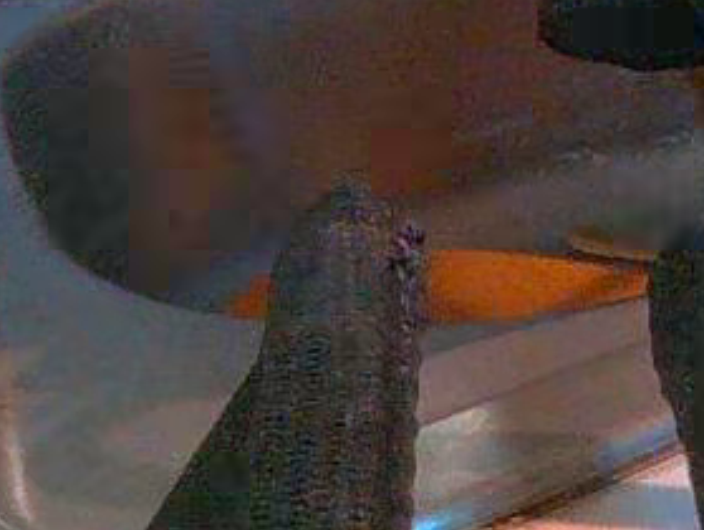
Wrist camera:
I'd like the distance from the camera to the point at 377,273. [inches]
3 inches, roughly.
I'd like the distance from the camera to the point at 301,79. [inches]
20 inches, roughly.
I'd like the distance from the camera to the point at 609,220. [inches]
22 inches, roughly.
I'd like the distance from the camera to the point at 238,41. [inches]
19 inches, roughly.
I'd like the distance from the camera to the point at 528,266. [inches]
21 inches, roughly.
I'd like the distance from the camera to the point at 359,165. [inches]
21 inches, roughly.
